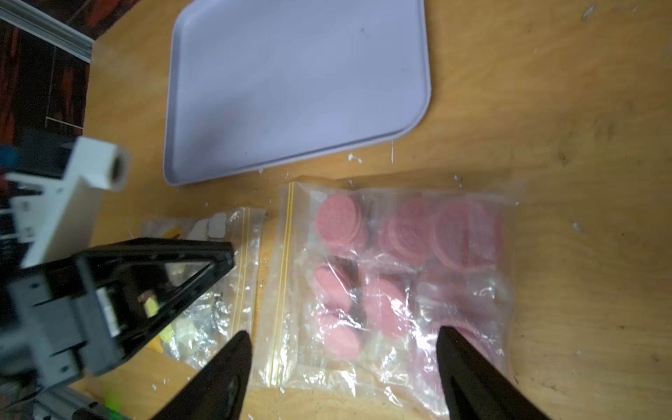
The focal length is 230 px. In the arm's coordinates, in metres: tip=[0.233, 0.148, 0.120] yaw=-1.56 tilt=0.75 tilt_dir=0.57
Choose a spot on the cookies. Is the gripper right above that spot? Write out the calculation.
Cookies: at (339, 220)
Where the gripper would land: (392, 300)
Offset right in the image ≈ -0.043 m
Offset up in the image ≈ 0.056 m
Image right, in the arm's axes = (cos(yaw), sin(yaw)) = (cos(-1.56), sin(-1.56)) = (0.011, -1.000)
Image up, in the arm's axes = (-sin(yaw), cos(yaw)) = (1.000, 0.011)
Move = offset right * image right + offset up * image up = -0.043 * (0.011, -1.000) + 0.056 * (1.000, 0.011) = (0.056, 0.044) m
Target = tip + move = (0.233, 0.148) + (0.056, 0.044) = (0.289, 0.192) m
Distance to move = sqrt(0.056^2 + 0.044^2) = 0.071 m
Lined up (within 0.02 m)? 0.071 >= 0.02, so no
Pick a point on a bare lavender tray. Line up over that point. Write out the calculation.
Bare lavender tray: at (291, 80)
Where the gripper would land: (392, 300)
Offset right in the image ≈ -0.117 m
Offset up in the image ≈ 0.212 m
Image right, in the arm's axes = (cos(yaw), sin(yaw)) = (cos(-1.56), sin(-1.56)) = (0.011, -1.000)
Image up, in the arm's axes = (-sin(yaw), cos(yaw)) = (1.000, 0.011)
Move = offset right * image right + offset up * image up = -0.117 * (0.011, -1.000) + 0.212 * (1.000, 0.011) = (0.211, 0.119) m
Target = tip + move = (0.233, 0.148) + (0.211, 0.119) = (0.444, 0.267) m
Distance to move = sqrt(0.211^2 + 0.119^2) = 0.242 m
Lined up before moving (within 0.02 m)? 0.242 >= 0.02, so no
